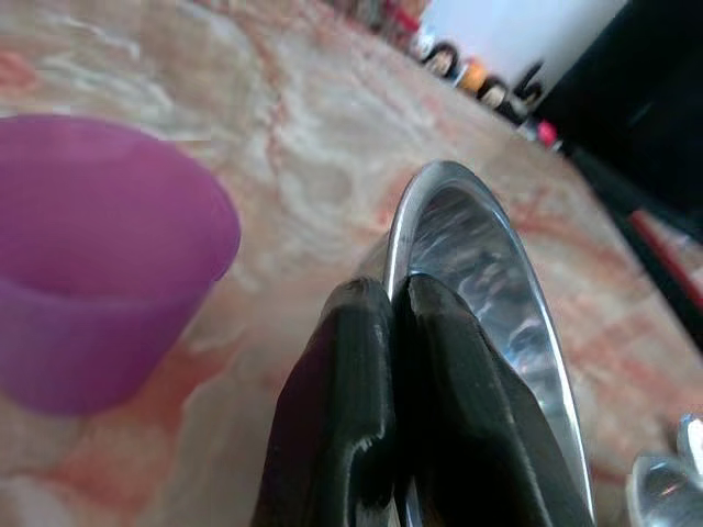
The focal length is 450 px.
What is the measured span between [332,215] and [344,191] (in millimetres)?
39

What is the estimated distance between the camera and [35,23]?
29.0 centimetres

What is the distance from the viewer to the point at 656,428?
0.35 metres

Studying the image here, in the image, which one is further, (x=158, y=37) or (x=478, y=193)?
(x=158, y=37)

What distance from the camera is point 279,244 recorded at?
0.27 m

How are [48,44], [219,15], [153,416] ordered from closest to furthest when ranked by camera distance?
[153,416] → [48,44] → [219,15]

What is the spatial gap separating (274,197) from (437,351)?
244mm

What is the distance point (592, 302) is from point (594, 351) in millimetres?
91

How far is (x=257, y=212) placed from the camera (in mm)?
275

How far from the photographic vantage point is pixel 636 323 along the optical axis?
0.49m

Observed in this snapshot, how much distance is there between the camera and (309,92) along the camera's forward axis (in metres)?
0.44

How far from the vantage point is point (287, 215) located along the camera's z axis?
0.29 metres

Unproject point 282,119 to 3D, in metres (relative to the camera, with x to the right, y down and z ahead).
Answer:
(-0.062, -0.124, 0.377)

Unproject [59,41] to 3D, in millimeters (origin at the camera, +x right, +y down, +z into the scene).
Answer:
(-195, -148, 291)

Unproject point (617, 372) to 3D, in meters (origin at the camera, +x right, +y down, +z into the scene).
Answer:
(0.226, 0.093, 0.383)

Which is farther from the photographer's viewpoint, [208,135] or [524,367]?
[208,135]

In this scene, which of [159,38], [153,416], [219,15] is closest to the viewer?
[153,416]

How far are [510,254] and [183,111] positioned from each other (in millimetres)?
241

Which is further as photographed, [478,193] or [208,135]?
[208,135]

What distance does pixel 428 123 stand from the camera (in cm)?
58.3

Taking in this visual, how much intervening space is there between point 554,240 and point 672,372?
7.12 inches

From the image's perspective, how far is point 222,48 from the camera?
0.41 m

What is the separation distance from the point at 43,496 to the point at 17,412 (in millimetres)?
29
